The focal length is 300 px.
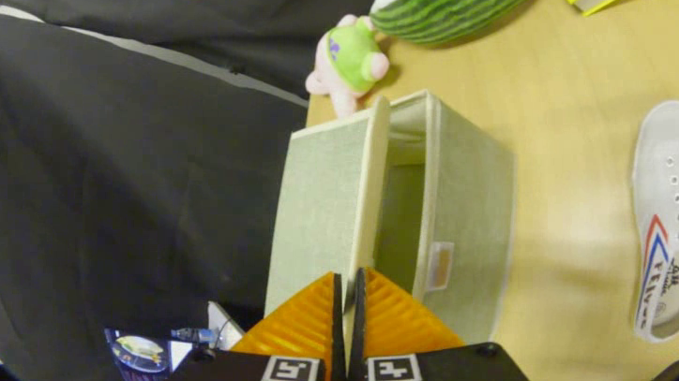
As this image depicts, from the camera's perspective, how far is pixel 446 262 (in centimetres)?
21.1

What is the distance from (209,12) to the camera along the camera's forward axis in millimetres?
603

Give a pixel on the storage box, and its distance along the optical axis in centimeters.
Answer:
(469,203), 23.4 centimeters

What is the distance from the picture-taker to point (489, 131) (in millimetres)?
341

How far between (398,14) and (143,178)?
843 mm

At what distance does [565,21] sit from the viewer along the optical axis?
246 millimetres

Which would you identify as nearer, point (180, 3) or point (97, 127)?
point (180, 3)

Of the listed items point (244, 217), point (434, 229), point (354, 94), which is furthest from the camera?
point (244, 217)

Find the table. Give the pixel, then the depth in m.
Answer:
(581, 91), 0.238 m

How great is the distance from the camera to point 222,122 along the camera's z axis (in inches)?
35.31

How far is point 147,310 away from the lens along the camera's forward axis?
2.603ft

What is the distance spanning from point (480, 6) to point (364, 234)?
0.366 m

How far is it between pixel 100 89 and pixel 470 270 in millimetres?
1021

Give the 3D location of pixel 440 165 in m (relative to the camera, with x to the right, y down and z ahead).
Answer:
(0.073, -0.020, 0.210)

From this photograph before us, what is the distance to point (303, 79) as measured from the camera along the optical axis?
35.70 inches

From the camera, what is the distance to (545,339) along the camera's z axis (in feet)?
0.718

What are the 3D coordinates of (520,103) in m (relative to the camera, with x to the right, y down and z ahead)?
(0.222, -0.115, 0.307)

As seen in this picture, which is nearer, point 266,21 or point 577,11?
point 577,11

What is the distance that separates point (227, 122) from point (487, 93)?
797 mm
